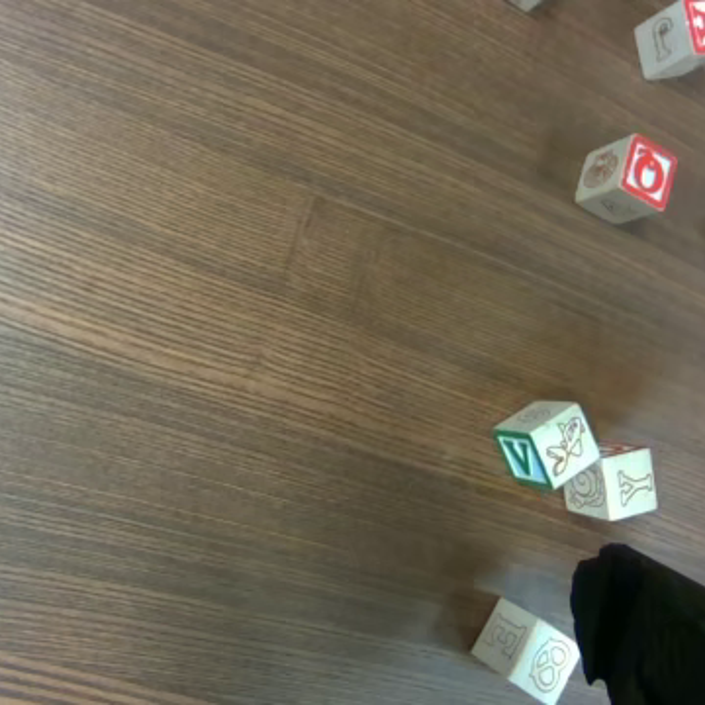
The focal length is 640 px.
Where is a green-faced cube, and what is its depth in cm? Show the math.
Pixel: (545, 439)
Opposite edges: (508, 463), (587, 424)
Size in pixels = √((587 − 508)² + (463 − 424)²) = 88 px
Actual size ≈ 4.0 cm
Distance from the camera = focal length × actual size / size in pixels = 640 × 4.0 / 88 = 29.1 cm
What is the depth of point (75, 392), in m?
0.25
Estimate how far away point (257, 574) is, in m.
0.27
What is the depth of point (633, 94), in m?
0.35
